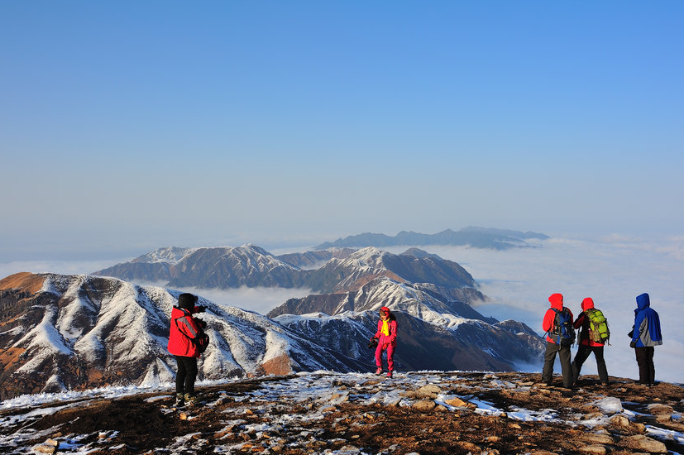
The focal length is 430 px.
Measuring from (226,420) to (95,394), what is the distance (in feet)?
37.7

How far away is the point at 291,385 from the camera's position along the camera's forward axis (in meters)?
19.9

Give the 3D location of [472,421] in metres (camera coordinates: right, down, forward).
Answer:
(3.62, 5.38, 12.09)

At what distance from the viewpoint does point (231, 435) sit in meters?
11.5

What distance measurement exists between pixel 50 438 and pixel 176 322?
4.46m

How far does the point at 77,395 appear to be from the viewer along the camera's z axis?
70.8ft

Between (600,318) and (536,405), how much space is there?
18.3ft

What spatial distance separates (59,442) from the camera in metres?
11.7

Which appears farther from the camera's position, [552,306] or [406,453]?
[552,306]

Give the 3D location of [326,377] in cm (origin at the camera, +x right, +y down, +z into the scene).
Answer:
(-81, 776, 2250)

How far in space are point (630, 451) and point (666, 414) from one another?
462 cm

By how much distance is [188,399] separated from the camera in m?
15.0

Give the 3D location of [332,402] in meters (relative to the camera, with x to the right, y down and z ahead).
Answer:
(-0.34, 6.08, 15.15)

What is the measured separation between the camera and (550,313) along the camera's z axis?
16.8 metres

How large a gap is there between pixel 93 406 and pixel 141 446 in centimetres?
550

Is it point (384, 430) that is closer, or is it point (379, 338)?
point (384, 430)

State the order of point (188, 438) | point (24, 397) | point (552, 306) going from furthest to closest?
point (24, 397), point (552, 306), point (188, 438)

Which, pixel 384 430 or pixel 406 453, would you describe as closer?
pixel 406 453

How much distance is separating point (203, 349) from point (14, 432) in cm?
578

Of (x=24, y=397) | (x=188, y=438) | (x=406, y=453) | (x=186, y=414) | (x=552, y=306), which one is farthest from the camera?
(x=24, y=397)

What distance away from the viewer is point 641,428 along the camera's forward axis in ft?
35.8

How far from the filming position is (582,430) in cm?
1104

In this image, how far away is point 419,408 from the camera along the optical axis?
45.1ft
